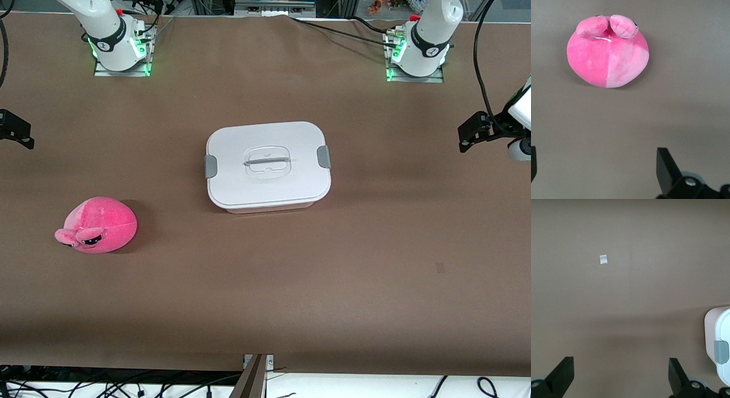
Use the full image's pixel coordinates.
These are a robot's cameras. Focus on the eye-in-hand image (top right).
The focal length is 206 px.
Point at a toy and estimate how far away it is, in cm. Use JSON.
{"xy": [607, 55], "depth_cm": 40.9}
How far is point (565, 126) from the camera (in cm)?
54.7
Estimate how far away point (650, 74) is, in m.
0.518
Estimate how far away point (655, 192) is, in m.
0.564
